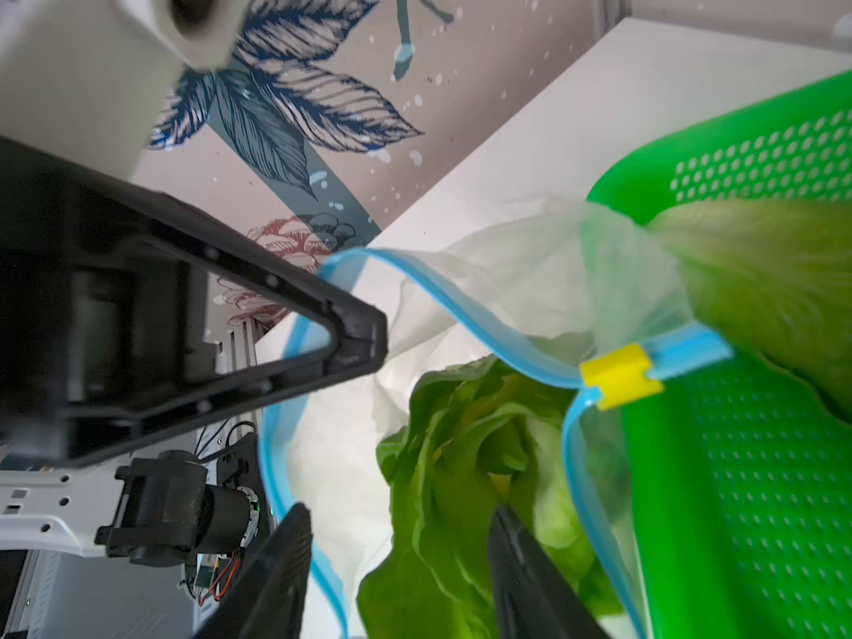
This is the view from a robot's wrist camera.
State the up/down offset of the bagged cabbage seen at x=793, y=269 from the gripper's pointing line in the gripper's frame.
Up: 2.2 centimeters.
Is the bagged cabbage seen at x=793, y=269 left or right of the gripper, and by how much?
Right: 21.5 centimeters.
How far ahead of the fingertips, in the direction they point, is the bagged cabbage seen at x=793, y=269?
12.4 centimeters.
